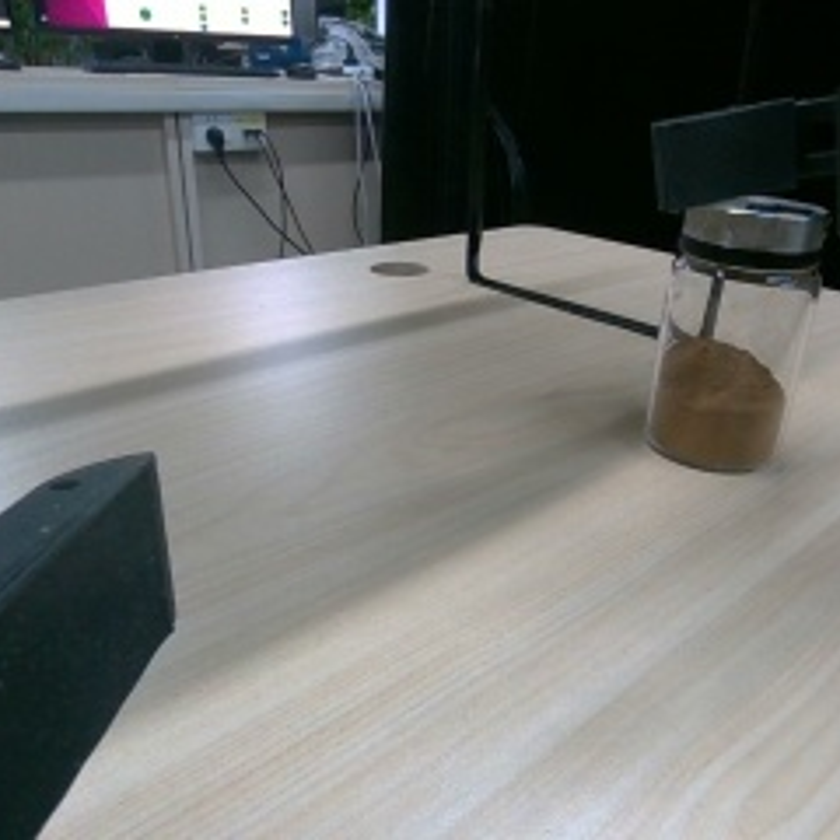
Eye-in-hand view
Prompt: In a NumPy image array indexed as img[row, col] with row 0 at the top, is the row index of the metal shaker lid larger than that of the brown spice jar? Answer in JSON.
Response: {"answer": "no"}

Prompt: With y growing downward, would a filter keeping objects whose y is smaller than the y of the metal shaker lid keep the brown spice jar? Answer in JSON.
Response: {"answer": "no"}

